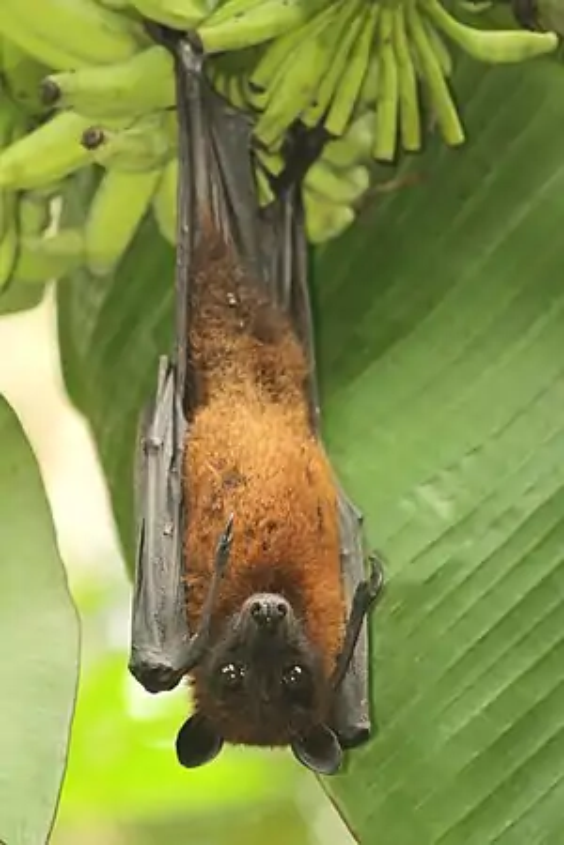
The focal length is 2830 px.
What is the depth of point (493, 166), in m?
1.349
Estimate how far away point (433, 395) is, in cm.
132.8
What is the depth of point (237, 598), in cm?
125.7
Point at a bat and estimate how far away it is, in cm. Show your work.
Position in the image: (243, 470)
Opposite edges: (192, 36), (271, 746)
Span in the image = sqrt((271 - 192)^2 + (746 - 36)^2) = 714 px
Real span: about 32.8 cm
Depth = focal length * real span / span in the image = 2830 * 32.8 / 714 = 130.0 cm
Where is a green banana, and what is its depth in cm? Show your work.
Position in the image: (386, 91)
Opposite edges: (386, 160), (388, 8)
Span in the image = sqrt((388 - 386)^2 + (160 - 8)^2) = 152 px
Real span: about 7.1 cm
Depth = focal length * real span / span in the image = 2830 * 7.1 / 152 = 132.2 cm
